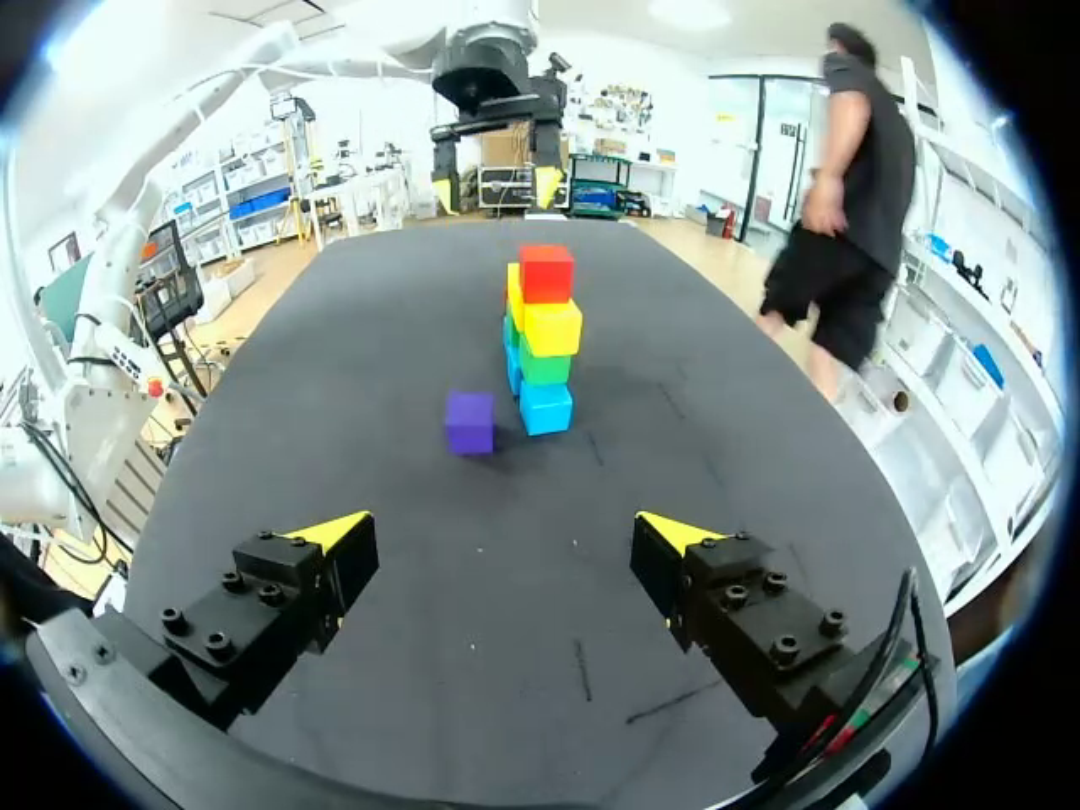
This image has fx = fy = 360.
More than 2 inches wide: is that true of the yellow cube seen at x=552, y=324? Answer yes or no.
no
Tell me the distance between the camera and the red cube seen at x=545, y=262.
It's roughly 8.0 inches from the lens.
Find the true width of the purple cube seen at x=469, y=412.
Around 1.2 inches, I'd say.
How far is the purple cube seen at x=469, y=412 from me, looking through this camera?
9.1 inches from the camera.
distance from the purple cube seen at x=469, y=412 to the yellow cube seen at x=552, y=324?
About 3.1 inches.
What is the distance between the camera and the yellow cube seen at x=552, y=324?
It's about 8.5 inches away.
